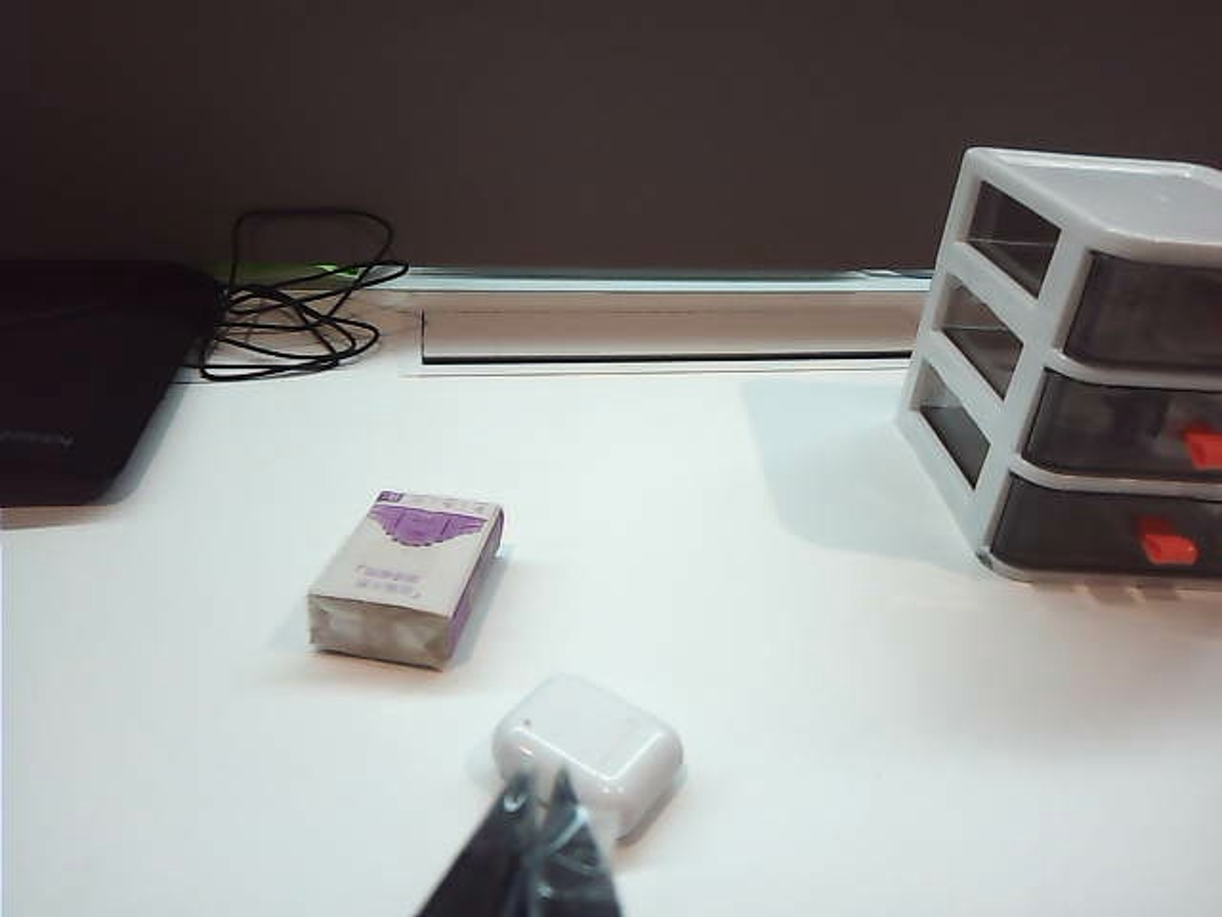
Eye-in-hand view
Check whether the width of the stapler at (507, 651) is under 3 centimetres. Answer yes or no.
Not in the image
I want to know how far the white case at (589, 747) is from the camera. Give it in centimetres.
27.1 centimetres
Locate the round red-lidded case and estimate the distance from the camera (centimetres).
Not in frame
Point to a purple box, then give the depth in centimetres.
(409, 572), 33.0 centimetres
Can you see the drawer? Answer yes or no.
Yes
